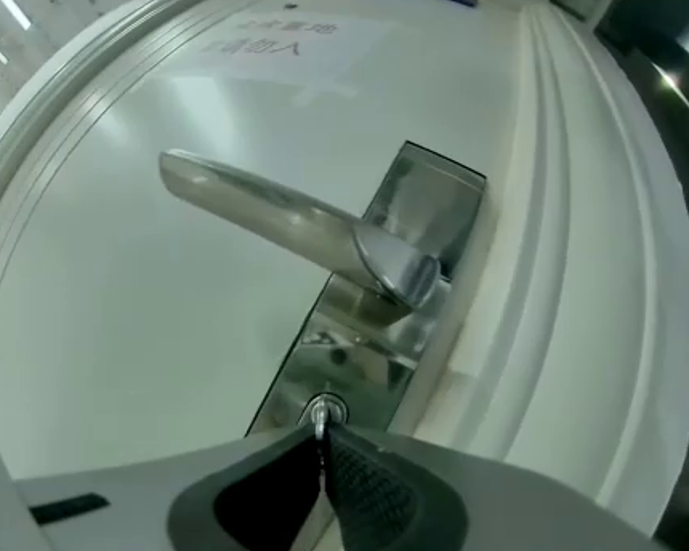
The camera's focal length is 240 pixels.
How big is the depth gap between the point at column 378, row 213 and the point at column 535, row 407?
6.8 cm
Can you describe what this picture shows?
A wrist-camera view shows a gripper at the lock below a shiny metal lever on a white door, with a paper sign bearing red writing stuck higher up.
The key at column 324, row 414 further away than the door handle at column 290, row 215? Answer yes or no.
Yes
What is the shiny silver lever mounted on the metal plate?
A door handle
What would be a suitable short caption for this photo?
A gripper reaches toward the keyhole of a white door.
